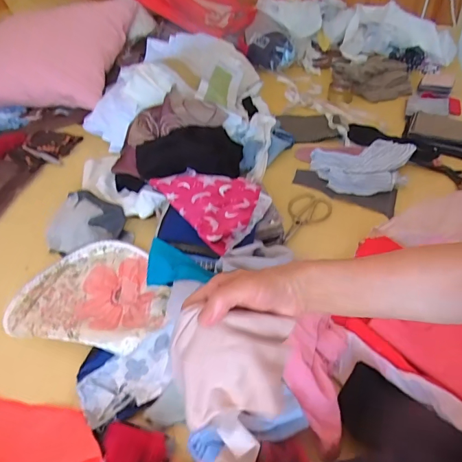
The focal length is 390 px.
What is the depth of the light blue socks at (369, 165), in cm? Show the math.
Edge pixels: (310, 163), (416, 149)
Actual size ≈ 25.3 cm
Size in pixels = sqrt((416 - 310)^2 + (163 - 149)^2) = 107 px
Depth = focal length * actual size / size in pixels = 390 * 25.3 / 107 = 92.2 cm
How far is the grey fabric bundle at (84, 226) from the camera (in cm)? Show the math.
Edge pixels: (46, 237), (132, 237)
Actual size ≈ 17.7 cm
Size in pixels = 132 - 46 = 86 px
Depth = focal length * actual size / size in pixels = 390 * 17.7 / 86 = 80.3 cm
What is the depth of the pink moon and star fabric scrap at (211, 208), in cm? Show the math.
Edge pixels: (151, 179), (223, 255)
Actual size ≈ 20.5 cm
Size in pixels = sqrt((223 - 151)^2 + (255 - 179)^2) = 105 px
Depth = focal length * actual size / size in pixels = 390 * 20.5 / 105 = 76.1 cm
